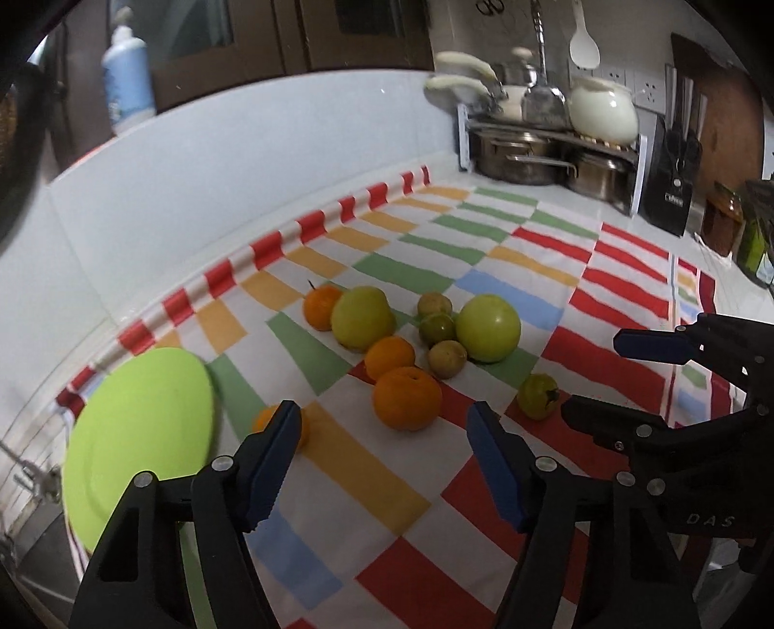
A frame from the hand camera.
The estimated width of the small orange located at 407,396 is 41 millimeters.
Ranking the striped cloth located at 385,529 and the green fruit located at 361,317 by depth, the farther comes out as the green fruit.
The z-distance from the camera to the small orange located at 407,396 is 163 millimeters.
